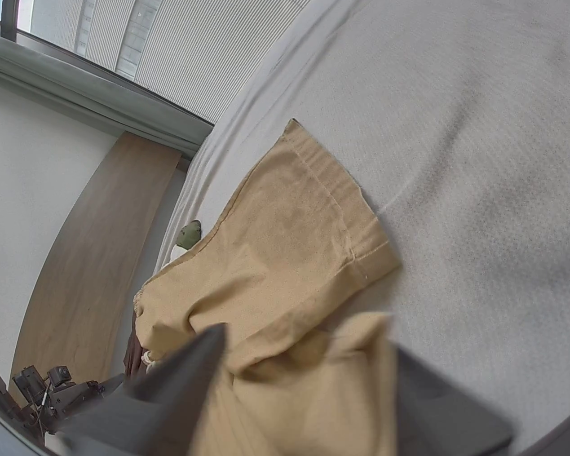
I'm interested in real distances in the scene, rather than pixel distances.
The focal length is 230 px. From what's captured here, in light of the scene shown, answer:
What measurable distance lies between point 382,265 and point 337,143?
0.399 ft

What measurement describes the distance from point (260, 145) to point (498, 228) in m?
0.339

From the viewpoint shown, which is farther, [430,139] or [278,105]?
[278,105]

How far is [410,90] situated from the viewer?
13.2cm

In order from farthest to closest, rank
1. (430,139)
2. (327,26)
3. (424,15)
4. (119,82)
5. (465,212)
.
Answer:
1. (119,82)
2. (327,26)
3. (424,15)
4. (430,139)
5. (465,212)

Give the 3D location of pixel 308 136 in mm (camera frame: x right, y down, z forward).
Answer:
(24, -94, 229)

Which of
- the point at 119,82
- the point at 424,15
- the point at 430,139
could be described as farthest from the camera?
the point at 119,82

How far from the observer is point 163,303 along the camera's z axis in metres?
0.326

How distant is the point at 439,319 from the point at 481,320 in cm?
1.8

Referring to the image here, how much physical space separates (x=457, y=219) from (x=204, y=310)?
0.204m

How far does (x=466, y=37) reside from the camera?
3.84 inches

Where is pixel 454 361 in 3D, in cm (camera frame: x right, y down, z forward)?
(6.5, 5.3, 7.2)

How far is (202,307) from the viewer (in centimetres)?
20.5

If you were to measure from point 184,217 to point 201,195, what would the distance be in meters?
0.197

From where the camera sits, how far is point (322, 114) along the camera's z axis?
0.735 feet

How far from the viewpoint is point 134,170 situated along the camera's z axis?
1103mm

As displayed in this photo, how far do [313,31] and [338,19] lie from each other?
4.24 inches

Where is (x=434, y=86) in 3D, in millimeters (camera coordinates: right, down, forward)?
(95, -87, 115)

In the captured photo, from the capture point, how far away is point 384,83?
157mm

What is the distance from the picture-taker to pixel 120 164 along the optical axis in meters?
1.064

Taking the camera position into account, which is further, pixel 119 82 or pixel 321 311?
pixel 119 82

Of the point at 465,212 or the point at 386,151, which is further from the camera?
the point at 386,151

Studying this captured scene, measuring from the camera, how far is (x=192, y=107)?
1163 mm
